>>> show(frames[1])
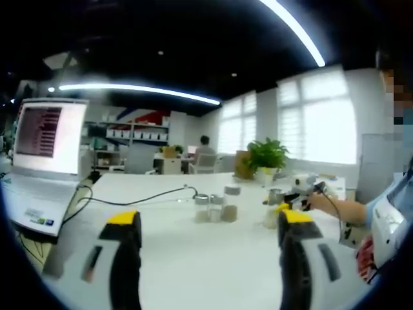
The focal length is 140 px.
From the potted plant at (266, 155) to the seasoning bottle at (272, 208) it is 0.7 m.
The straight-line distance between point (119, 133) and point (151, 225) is 5.1 m.
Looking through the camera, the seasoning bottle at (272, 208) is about 0.4 m away.
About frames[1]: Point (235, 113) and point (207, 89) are 1.1 m apart.
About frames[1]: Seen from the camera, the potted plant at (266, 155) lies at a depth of 1.0 m.
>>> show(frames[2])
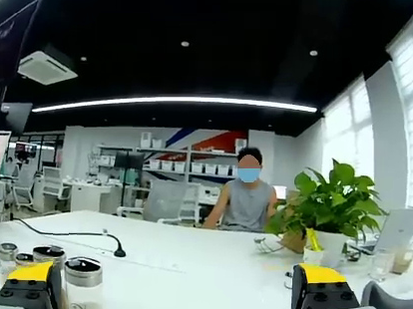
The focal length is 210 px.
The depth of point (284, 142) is 5.4 m.
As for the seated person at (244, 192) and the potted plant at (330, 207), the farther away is the seated person.
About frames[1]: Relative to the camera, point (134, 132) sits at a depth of 4.5 m.
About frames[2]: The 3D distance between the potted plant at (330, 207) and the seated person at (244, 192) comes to 1.2 m.
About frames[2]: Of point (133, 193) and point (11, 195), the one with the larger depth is point (133, 193).
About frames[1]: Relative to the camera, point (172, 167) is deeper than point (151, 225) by 2.6 m.
